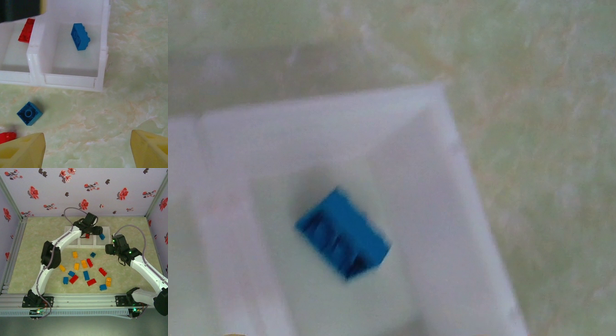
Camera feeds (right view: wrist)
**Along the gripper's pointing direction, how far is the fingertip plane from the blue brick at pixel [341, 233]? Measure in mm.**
About 105 mm.

